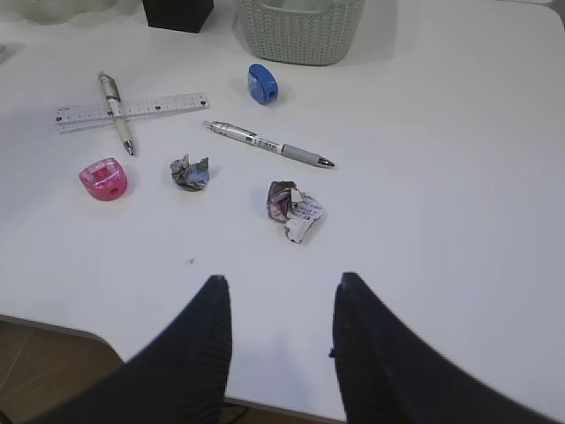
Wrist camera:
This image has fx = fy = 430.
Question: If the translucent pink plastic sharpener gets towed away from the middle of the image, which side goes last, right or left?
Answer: right

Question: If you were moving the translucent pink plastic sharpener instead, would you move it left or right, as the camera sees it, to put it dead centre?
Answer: right

